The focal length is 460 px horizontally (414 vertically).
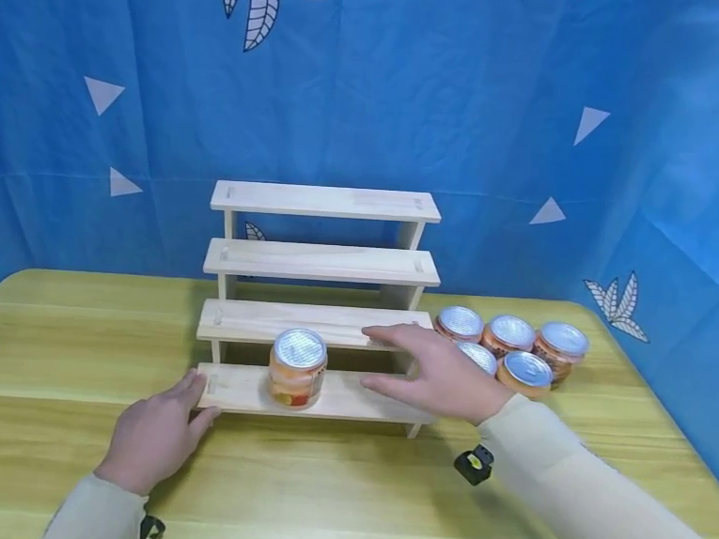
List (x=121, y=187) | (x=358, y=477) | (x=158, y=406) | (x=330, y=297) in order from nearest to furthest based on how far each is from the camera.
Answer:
(x=158, y=406) < (x=358, y=477) < (x=121, y=187) < (x=330, y=297)

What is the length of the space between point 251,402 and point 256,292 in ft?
0.827

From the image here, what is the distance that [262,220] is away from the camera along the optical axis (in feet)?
2.278

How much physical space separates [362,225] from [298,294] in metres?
0.169

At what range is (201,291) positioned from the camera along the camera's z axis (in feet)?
2.416

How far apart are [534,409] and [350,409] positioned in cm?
20.7

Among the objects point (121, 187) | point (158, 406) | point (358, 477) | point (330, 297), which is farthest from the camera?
point (330, 297)

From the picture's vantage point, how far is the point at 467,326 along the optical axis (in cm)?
65.7

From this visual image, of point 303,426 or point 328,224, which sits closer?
point 303,426

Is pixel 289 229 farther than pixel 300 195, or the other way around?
pixel 289 229

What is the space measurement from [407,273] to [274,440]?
0.929 ft

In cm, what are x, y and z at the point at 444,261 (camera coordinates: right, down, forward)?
(13.8, -1.6, 79.2)

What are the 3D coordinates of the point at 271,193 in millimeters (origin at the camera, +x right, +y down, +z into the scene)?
(-116, -113, 593)

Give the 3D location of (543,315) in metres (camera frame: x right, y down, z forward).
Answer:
(0.289, 0.080, 0.798)

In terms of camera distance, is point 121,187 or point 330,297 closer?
point 121,187

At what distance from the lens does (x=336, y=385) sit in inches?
23.26

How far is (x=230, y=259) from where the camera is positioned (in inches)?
22.22

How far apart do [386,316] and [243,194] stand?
25.5cm

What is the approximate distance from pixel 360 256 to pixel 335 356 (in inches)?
15.08

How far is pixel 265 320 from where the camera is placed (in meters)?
0.568

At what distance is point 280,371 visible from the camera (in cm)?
50.1

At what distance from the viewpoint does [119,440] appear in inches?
17.21

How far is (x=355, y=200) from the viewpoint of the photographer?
1.995 feet
